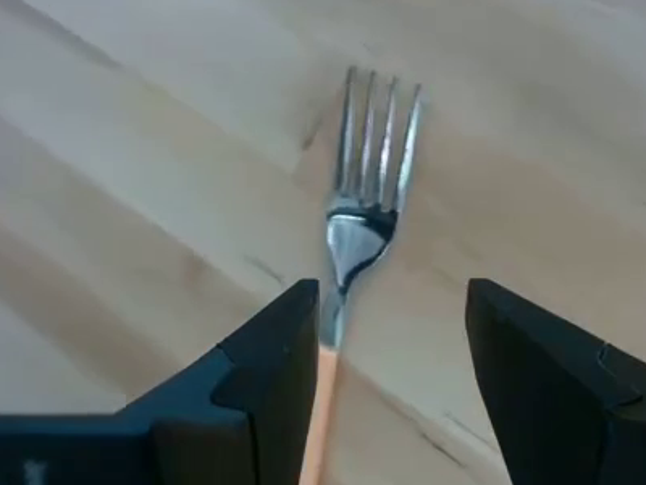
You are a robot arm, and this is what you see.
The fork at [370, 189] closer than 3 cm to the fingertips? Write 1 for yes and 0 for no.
0
